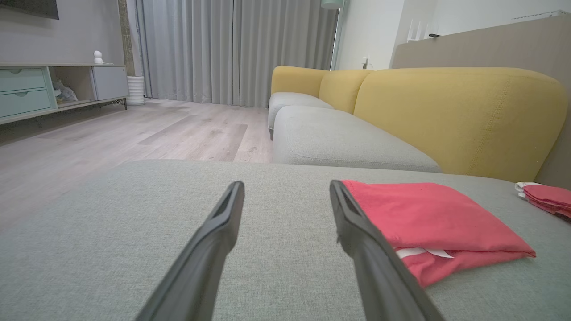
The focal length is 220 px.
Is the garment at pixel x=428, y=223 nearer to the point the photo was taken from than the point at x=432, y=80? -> Yes.
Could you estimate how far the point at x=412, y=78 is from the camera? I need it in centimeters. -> 103.1
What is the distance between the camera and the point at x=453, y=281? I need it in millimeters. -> 226
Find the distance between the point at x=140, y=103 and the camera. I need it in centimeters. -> 281.6
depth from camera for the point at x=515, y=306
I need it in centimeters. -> 20.6
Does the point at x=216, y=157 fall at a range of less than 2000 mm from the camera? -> Yes.
